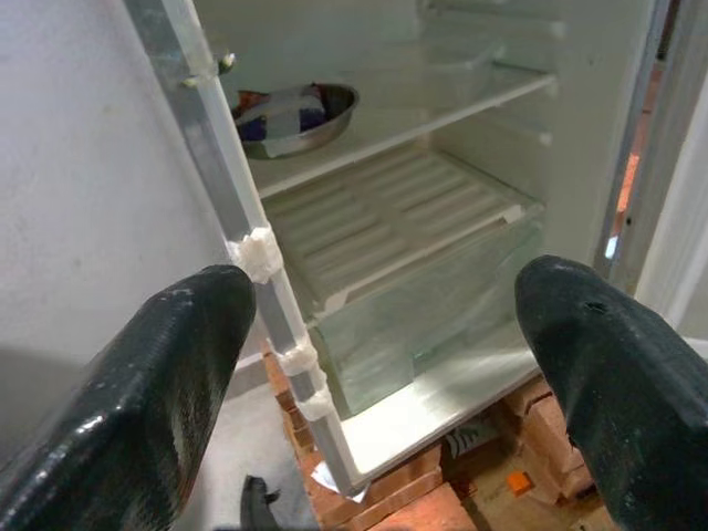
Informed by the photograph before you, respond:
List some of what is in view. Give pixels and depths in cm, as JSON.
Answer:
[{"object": "bowl", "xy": [293, 116], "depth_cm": 46.9}]

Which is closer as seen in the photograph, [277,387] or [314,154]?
[314,154]

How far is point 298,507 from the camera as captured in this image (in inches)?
32.91

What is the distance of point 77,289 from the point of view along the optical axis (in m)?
0.771

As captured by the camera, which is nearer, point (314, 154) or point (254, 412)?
point (314, 154)

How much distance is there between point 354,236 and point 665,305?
1.238ft

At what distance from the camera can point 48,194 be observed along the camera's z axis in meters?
0.674

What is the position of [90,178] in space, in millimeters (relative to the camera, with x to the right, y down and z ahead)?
(-417, -134, 686)

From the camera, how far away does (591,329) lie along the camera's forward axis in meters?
0.071

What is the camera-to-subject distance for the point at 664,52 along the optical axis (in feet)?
1.389

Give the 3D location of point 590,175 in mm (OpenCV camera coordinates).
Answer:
(287, -111, 547)

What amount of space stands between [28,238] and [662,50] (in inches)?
34.46

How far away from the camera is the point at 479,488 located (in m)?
0.800

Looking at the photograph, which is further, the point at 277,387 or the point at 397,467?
the point at 277,387

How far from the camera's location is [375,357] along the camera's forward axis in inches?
25.03

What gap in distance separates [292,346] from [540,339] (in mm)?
352

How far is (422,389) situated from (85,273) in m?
0.602

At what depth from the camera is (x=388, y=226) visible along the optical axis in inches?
23.90
